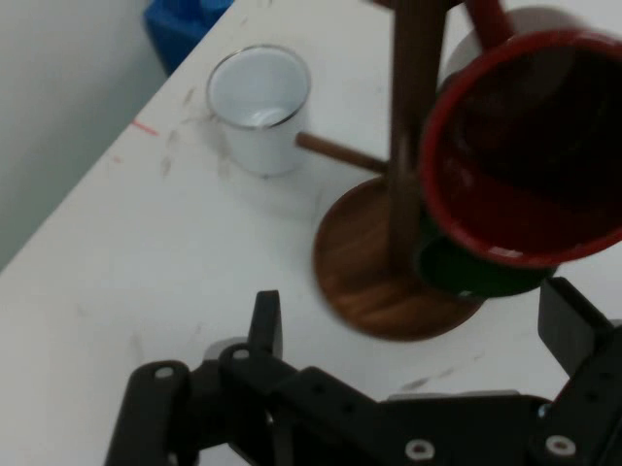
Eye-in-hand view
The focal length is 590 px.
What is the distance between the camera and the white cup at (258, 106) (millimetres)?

523 mm

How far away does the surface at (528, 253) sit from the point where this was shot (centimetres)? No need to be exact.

26 cm

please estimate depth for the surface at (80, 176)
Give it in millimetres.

719 mm

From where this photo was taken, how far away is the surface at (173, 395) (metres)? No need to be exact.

0.12 m

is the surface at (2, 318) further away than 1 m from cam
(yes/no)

no

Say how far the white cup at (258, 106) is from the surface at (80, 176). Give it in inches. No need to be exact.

12 in

